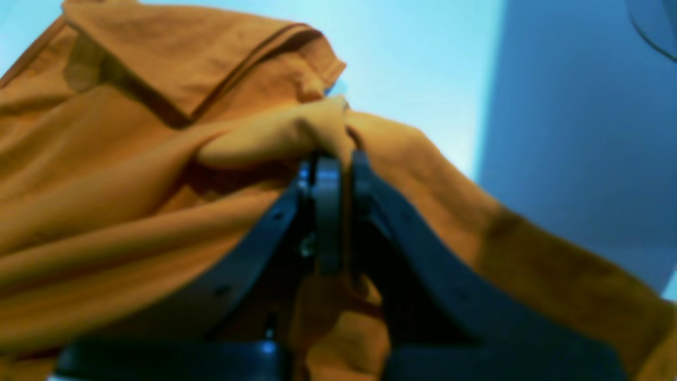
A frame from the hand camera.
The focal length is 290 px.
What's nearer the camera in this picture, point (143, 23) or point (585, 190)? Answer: point (143, 23)
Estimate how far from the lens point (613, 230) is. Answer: approximately 7.7 inches
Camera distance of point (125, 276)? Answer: approximately 5.9 inches
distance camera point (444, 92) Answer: approximately 8.6 inches
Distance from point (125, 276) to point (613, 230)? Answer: approximately 12.0 inches
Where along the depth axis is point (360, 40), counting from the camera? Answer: approximately 9.0 inches
